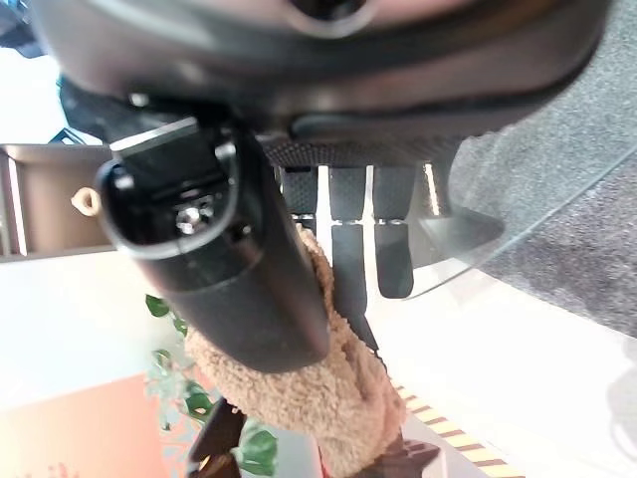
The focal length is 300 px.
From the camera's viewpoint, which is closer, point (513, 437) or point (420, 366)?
point (513, 437)

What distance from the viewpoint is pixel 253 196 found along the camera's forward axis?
0.202ft

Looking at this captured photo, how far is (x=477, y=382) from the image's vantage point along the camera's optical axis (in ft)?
2.590

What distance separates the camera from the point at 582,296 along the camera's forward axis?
1.825 ft

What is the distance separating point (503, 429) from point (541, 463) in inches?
3.72

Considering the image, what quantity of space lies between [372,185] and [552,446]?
0.835 meters

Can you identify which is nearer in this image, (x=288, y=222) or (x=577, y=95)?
(x=288, y=222)

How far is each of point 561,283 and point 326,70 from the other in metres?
0.725

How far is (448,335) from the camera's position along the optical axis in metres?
0.855

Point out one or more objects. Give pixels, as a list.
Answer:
- cloth [318,399]

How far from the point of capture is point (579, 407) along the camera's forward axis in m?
0.581

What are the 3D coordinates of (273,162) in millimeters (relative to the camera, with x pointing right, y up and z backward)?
(-13, 24, -85)

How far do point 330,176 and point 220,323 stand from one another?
7.2cm

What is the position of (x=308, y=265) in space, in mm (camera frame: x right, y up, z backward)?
(-3, -5, -89)

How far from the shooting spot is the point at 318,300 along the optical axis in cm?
9.4

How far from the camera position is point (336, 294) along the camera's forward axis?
0.416 ft

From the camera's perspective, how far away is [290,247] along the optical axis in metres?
0.077

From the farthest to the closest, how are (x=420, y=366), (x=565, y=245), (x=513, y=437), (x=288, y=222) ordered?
(x=420, y=366), (x=513, y=437), (x=565, y=245), (x=288, y=222)
